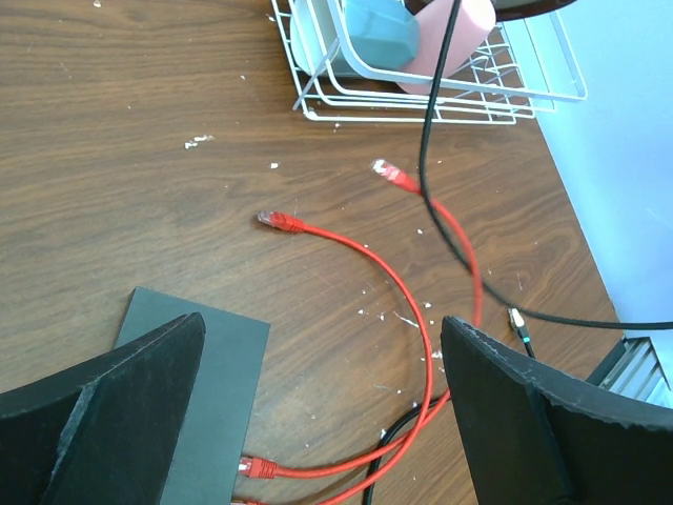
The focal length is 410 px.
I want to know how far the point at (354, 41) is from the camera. 34.8 centimetres
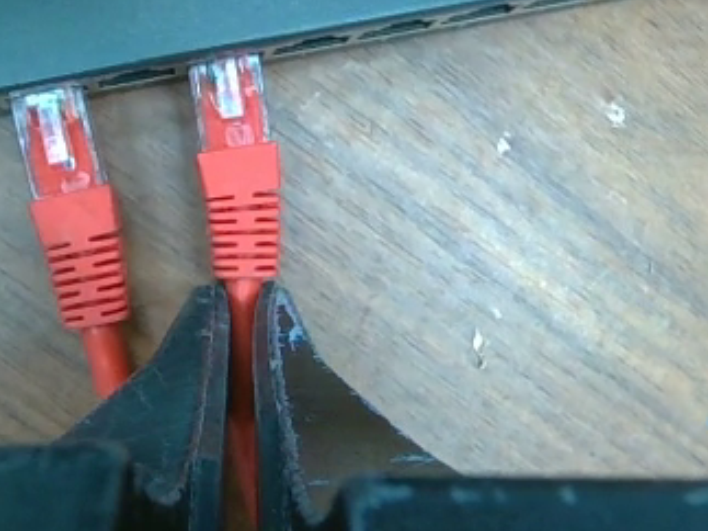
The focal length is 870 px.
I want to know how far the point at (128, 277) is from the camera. 14.9 centimetres
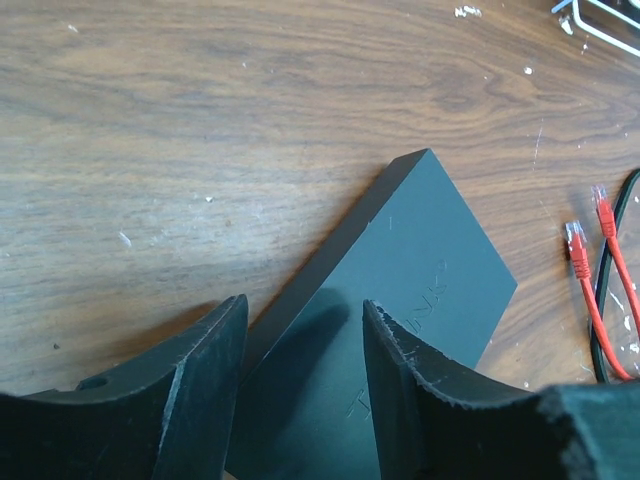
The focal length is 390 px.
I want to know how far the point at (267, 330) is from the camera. 15.4 centimetres
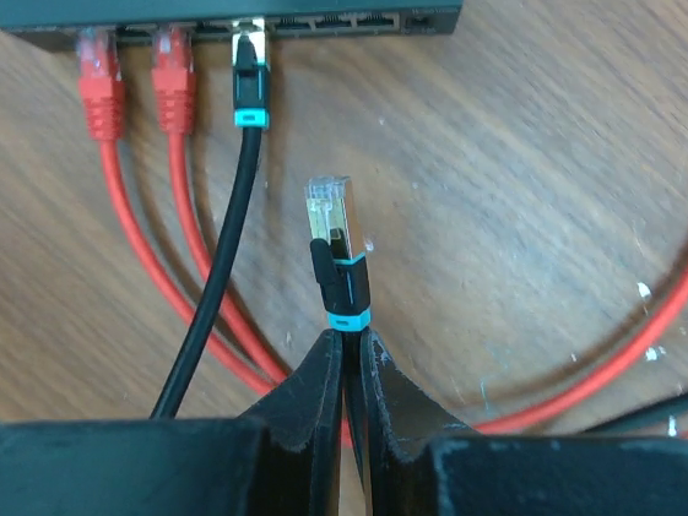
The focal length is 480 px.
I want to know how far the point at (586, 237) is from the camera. 17.9 centimetres
